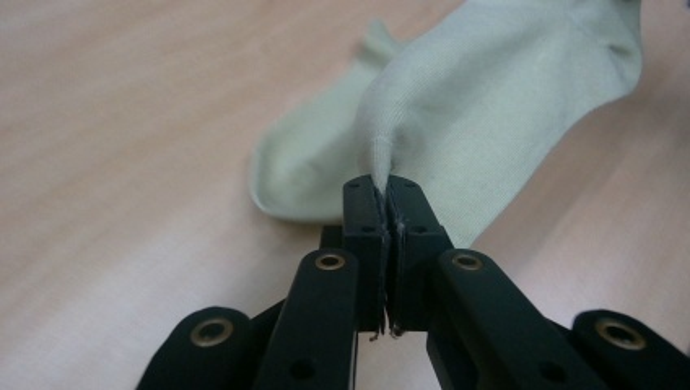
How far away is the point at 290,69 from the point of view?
0.248 meters

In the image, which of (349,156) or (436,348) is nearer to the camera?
(436,348)

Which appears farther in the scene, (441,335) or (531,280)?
(531,280)

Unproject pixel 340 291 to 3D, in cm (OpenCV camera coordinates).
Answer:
(0.0, 1.8, 6.4)

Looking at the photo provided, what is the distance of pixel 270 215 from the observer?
0.624 feet

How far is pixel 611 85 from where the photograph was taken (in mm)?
159

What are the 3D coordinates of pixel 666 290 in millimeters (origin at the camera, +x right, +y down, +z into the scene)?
(173, 51, 188)

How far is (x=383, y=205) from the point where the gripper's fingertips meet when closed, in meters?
0.015

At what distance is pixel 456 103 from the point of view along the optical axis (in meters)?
0.131

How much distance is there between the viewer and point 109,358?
0.155 m

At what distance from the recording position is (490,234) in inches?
7.66

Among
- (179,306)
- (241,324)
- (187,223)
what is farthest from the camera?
(187,223)

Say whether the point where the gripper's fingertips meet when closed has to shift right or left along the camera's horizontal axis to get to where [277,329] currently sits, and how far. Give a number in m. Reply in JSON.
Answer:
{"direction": "left", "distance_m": 0.021}

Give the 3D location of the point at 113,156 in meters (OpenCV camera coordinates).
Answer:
(-0.135, -0.022, 0.205)

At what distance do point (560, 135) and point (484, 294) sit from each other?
110mm

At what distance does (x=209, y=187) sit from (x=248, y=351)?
157mm

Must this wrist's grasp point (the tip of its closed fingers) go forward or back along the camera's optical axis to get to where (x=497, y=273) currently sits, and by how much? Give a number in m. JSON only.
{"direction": "back", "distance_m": 0.045}

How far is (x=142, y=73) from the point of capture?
0.779ft

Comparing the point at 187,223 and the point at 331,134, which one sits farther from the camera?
the point at 331,134

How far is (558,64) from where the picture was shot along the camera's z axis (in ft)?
0.494

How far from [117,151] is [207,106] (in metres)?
0.059

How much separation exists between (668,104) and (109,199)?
1.247 ft

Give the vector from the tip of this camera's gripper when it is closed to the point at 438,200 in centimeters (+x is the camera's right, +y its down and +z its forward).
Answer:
(2.2, -0.5, 0.8)

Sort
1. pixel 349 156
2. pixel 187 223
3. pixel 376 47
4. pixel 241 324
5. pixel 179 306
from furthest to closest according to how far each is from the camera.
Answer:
pixel 376 47, pixel 349 156, pixel 187 223, pixel 179 306, pixel 241 324

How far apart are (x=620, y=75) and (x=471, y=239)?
11.8 cm

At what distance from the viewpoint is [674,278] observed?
0.191 m

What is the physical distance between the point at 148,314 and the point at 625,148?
0.303m
